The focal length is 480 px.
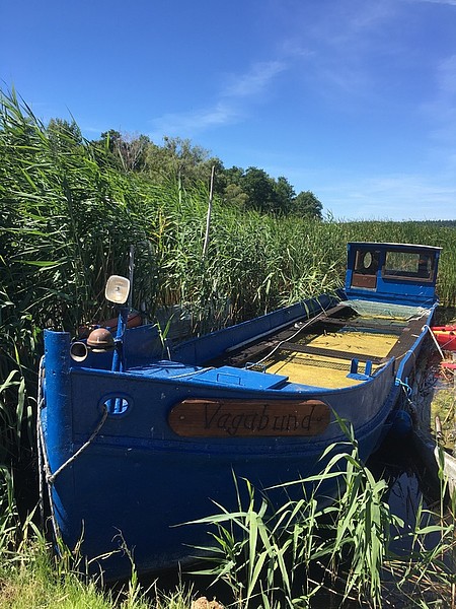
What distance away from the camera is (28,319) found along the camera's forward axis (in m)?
3.41

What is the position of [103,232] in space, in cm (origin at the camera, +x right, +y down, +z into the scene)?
(-101, -58, 396)

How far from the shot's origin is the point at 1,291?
3.34 metres

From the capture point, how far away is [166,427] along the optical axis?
275cm

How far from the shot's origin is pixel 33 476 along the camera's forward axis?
11.6 feet

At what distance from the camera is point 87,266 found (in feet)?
12.7

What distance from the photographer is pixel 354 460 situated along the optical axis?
2.57 m

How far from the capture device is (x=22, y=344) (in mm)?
3381

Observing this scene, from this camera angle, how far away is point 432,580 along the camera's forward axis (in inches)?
127

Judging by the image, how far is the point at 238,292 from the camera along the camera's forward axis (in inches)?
256

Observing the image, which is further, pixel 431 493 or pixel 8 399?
pixel 431 493

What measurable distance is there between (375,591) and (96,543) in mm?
1559

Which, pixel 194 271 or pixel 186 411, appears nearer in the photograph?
pixel 186 411

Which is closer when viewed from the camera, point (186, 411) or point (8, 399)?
point (186, 411)

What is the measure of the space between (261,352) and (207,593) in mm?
2722

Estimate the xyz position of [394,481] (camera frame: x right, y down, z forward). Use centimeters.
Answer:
(163, 173, 475)

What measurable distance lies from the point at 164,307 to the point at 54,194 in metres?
1.67

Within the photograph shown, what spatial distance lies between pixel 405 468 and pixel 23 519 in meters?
3.62

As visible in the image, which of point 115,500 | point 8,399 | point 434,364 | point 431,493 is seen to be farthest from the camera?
point 434,364

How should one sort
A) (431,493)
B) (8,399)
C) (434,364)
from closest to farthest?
(8,399) < (431,493) < (434,364)

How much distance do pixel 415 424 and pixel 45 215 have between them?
440 cm

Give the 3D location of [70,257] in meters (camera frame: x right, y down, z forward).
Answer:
(-1.18, -0.35, 3.63)

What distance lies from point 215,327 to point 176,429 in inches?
112
